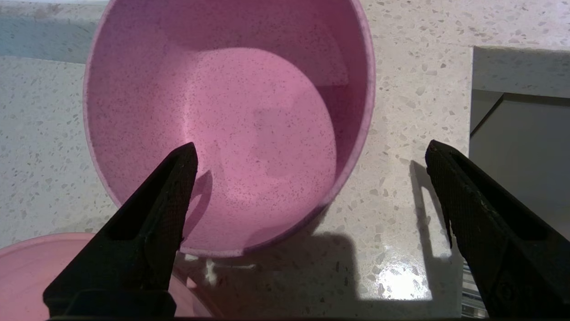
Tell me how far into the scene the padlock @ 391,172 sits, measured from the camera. Not visible
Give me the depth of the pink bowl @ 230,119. About 17.4cm
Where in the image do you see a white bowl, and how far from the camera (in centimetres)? Not in frame
